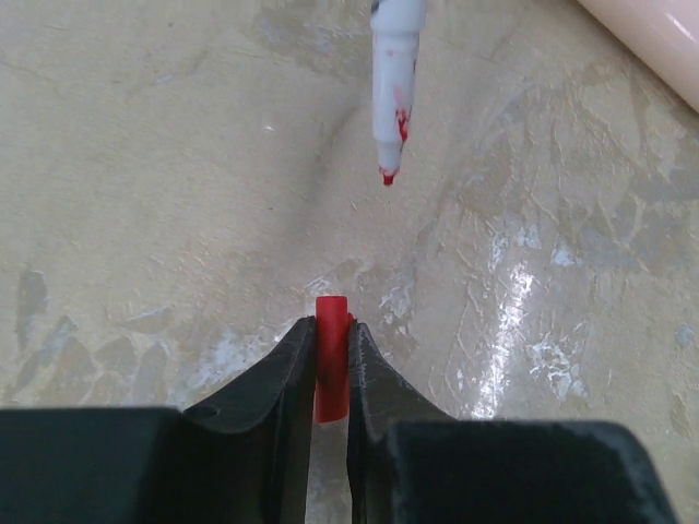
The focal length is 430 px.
line length the spot at [575, 318] to the small red plastic cap near [330, 377] - 10.1 cm
the small red plastic cap near [330, 377] or the spot at [647, 70] farther away - the spot at [647, 70]
est. distance the spot at [93, 179] to the spot at [271, 358] - 14.5 cm
the spot at [118, 358] depth (from camera) - 17.2 cm
the spot at [93, 179] distance from lens - 19.2 cm
the spot at [501, 354] depth from viewpoint - 16.6 cm
